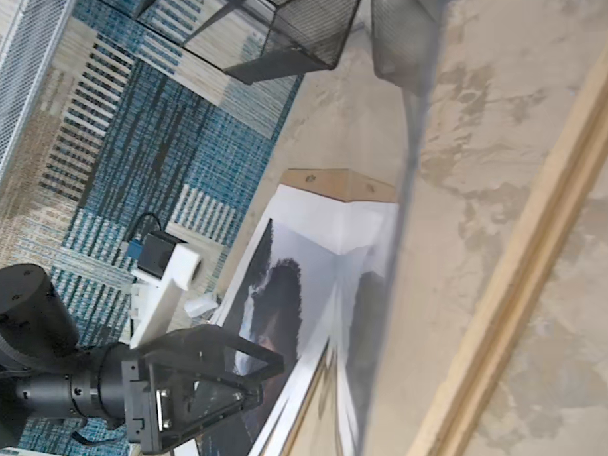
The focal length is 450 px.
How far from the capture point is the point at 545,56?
329mm

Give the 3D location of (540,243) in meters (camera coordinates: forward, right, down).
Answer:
(0.260, 0.141, 0.009)

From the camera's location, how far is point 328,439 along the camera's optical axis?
36.6cm

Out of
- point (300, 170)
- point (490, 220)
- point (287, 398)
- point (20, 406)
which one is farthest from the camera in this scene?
point (300, 170)

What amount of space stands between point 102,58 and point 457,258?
67.4 cm

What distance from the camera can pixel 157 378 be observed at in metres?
0.302

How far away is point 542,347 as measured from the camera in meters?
0.239

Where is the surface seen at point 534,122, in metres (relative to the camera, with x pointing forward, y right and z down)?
(0.311, 0.159, -0.066)

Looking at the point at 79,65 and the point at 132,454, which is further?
the point at 79,65

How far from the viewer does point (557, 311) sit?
0.241m

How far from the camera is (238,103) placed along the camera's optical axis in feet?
2.805

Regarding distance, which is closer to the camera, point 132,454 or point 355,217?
point 355,217

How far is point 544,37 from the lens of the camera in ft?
1.108

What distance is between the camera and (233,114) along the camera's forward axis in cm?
85.4

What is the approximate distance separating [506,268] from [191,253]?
0.227 meters

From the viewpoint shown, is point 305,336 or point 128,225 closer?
point 305,336

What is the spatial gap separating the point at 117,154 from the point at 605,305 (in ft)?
2.473

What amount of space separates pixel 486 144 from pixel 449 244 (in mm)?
77

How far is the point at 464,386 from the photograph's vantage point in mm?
255

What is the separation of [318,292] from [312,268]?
1.48 inches

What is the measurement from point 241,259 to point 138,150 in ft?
0.850

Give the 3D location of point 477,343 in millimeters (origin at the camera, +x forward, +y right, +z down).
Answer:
(256, 104, 65)

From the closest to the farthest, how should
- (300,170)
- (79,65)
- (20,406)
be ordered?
1. (20,406)
2. (300,170)
3. (79,65)
